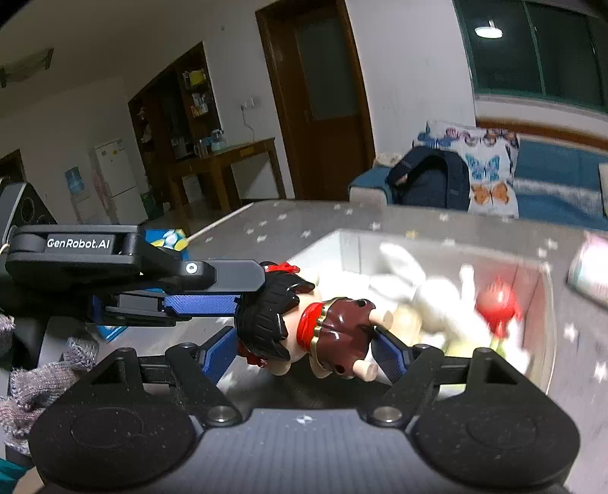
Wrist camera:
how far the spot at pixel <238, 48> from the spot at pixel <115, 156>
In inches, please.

~99.4 in.

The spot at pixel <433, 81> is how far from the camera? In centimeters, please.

~146.9 cm.

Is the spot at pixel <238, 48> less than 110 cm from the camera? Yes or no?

No.

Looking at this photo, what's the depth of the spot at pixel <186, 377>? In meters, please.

~0.071 m.

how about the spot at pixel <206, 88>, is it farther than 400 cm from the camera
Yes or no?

No.

